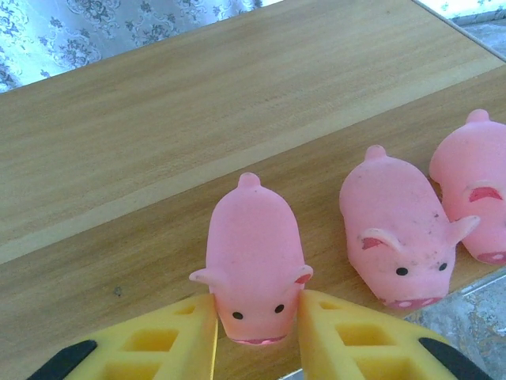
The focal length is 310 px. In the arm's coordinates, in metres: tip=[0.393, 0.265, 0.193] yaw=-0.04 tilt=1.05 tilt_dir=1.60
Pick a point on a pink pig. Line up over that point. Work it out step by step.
Pink pig: pixel (253, 249)
Spot straight below the gripper: (257, 307)
Gap right in the image ≈ 0.002 m
Gap up in the image ≈ 0.011 m
Image right, in the arm's axes = (cos(yaw), sin(yaw)) = (cos(-0.04), sin(-0.04)) = (0.999, -0.040)
Image up, in the arm's axes = (-sin(yaw), cos(yaw)) = (0.040, 0.999)
Move = gap right × image right + gap up × image up = 0.002 × (0.999, -0.040) + 0.011 × (0.040, 0.999) = (0.002, 0.011) m
Target = tip + move = (0.393, 0.265) + (0.002, 0.011) = (0.395, 0.276) m
Length of the move = √(0.002² + 0.011²) = 0.011 m
Lined up already (within 0.02 m)? 0.011 < 0.02, so yes
